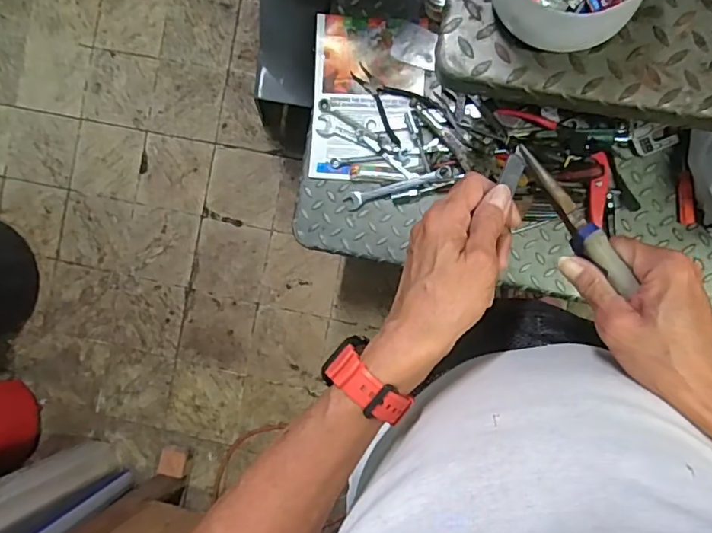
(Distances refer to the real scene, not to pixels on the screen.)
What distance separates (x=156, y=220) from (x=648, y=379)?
149.5 cm

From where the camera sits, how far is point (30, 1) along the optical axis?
169.0cm

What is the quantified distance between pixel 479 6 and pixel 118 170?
4.288ft

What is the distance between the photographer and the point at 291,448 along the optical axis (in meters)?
0.328

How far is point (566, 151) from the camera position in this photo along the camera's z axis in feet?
2.893

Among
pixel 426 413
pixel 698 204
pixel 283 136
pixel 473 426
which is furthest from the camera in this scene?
pixel 283 136

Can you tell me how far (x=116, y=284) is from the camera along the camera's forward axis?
1616 millimetres

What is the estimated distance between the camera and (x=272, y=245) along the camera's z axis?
1.508 metres

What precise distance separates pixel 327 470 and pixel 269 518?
43 mm

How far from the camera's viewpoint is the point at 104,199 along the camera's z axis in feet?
5.323

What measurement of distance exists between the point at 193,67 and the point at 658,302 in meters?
1.526

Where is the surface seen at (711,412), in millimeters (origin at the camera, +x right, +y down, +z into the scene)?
(209, 86, 288)

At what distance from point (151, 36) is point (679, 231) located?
4.862 ft

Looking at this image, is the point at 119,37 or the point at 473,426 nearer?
the point at 473,426

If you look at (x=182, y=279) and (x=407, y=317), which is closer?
(x=407, y=317)

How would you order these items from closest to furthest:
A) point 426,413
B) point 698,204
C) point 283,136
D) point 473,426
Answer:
point 473,426 → point 426,413 → point 698,204 → point 283,136

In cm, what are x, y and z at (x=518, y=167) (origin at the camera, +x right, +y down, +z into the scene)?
(11.2, -6.8, 35.1)

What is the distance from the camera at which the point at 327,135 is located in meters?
1.002

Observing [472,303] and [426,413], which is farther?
[426,413]

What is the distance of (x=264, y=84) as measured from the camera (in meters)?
1.186

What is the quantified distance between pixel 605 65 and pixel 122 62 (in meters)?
1.455

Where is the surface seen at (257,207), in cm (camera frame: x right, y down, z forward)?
(-27.0, -16.3, 150.7)

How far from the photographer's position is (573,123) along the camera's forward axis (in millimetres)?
897
